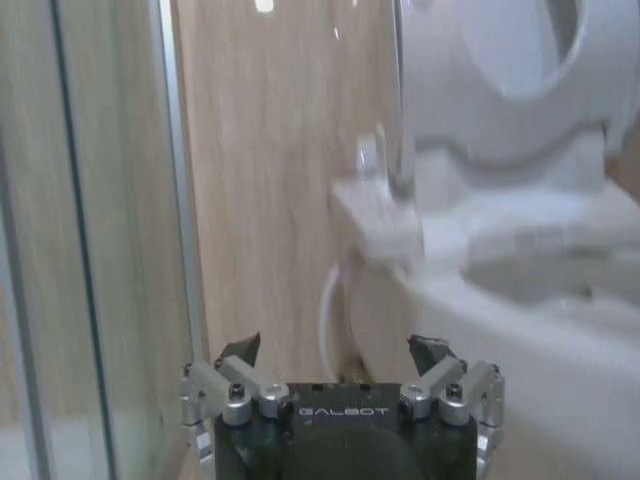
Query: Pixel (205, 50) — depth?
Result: 712 mm
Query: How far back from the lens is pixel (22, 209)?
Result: 318 mm
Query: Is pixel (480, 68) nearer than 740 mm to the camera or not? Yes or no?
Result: yes
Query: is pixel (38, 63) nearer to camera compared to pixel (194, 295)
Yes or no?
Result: yes
